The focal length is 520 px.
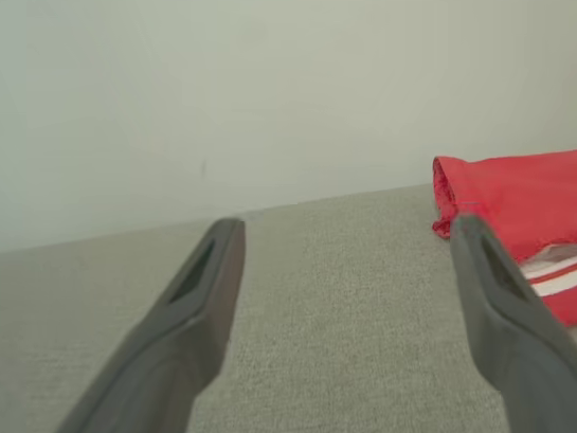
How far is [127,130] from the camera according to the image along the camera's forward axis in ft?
2.023

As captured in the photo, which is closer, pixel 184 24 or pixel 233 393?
pixel 233 393

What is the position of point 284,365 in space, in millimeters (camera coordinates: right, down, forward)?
(-1, 77, 270)

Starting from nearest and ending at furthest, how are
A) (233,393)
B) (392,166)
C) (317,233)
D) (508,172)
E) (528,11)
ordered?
(233,393) → (508,172) → (317,233) → (528,11) → (392,166)

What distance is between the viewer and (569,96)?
0.544 meters

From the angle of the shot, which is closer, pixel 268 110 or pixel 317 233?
pixel 317 233

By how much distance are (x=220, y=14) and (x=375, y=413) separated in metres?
0.453

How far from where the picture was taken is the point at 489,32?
0.526 m

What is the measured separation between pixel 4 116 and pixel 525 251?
1.919ft

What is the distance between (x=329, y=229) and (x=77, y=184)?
37.9cm

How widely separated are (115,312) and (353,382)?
0.569 feet

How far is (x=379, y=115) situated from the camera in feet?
1.897

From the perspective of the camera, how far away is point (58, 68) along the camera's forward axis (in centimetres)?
59.4

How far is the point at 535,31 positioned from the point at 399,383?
44.8 centimetres

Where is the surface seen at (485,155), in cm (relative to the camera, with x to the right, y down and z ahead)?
(23.3, -7.3, 58.2)

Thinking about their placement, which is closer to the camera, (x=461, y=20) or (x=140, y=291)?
(x=140, y=291)

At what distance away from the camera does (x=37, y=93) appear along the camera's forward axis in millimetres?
609

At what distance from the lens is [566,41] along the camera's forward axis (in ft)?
1.707

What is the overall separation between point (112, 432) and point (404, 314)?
0.236 metres

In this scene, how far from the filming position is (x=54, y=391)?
0.293 meters

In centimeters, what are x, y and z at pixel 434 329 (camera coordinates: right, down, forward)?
(7.9, 6.1, 26.8)

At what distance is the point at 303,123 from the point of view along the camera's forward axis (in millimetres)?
591

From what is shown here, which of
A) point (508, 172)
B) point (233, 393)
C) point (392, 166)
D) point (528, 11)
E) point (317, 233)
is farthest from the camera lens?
point (392, 166)
